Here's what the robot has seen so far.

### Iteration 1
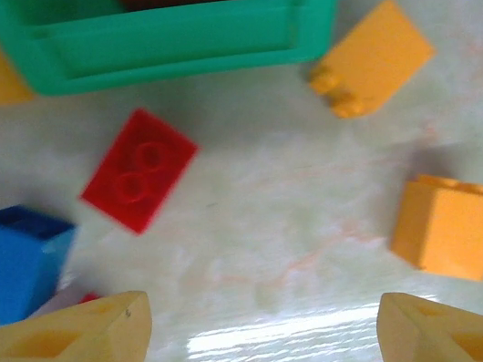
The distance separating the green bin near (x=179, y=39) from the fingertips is 10 cm.
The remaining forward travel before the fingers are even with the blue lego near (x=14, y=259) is 4 cm.

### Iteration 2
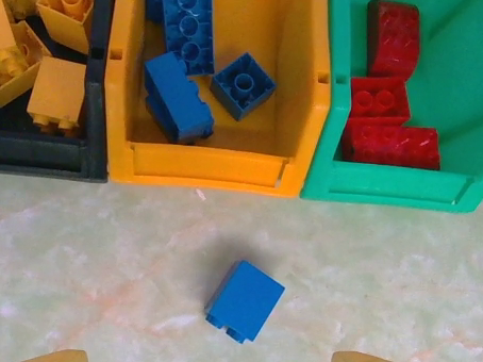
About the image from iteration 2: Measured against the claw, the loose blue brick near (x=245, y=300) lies right.
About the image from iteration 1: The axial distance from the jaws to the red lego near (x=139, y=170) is 7 cm.

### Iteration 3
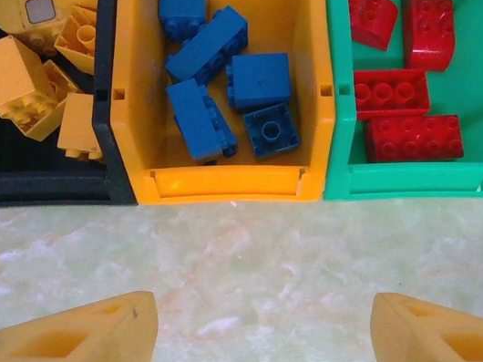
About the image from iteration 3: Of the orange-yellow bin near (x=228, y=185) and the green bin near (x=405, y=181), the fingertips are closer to the orange-yellow bin.
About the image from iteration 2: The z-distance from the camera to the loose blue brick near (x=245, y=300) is 25 cm.
